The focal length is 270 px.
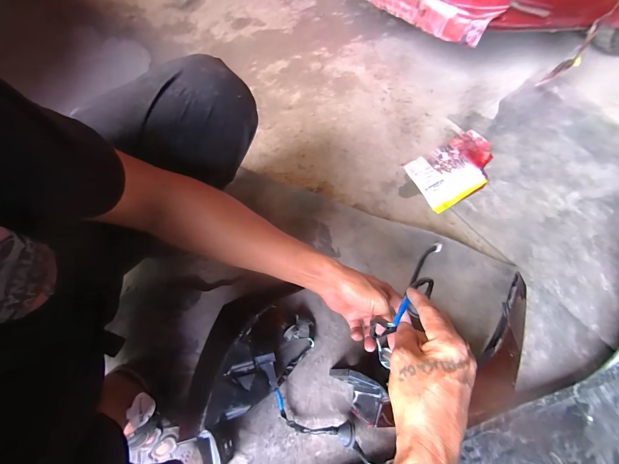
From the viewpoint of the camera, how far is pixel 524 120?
0.716 metres

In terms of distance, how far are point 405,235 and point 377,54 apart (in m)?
0.608

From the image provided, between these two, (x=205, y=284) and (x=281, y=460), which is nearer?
(x=281, y=460)

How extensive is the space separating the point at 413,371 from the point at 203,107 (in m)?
0.357

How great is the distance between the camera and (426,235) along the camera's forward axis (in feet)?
1.929

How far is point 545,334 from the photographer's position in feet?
1.763

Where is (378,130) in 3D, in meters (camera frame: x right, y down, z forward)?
(0.185, -0.272, 0.728)

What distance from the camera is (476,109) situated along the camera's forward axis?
2.447ft

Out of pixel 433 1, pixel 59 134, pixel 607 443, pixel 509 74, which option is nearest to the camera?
pixel 59 134

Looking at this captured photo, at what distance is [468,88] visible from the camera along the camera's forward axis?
776 millimetres

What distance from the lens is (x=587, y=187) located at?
633mm

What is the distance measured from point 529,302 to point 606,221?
26.8 centimetres

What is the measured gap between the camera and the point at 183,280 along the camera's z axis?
1.949ft

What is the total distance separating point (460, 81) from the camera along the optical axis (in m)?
0.784

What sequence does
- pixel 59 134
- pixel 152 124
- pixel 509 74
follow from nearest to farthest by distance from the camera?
pixel 59 134
pixel 152 124
pixel 509 74

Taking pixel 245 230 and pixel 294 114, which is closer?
pixel 245 230

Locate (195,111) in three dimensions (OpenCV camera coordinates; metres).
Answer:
(-0.135, -0.143, 0.320)

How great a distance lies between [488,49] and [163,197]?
1.029m

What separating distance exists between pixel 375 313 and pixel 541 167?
0.628m

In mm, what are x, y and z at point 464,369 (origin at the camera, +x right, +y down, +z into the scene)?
(136, 121, 237)

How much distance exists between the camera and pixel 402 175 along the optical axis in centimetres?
67.4

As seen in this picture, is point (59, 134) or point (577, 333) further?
point (577, 333)

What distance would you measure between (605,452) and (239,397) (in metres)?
0.628
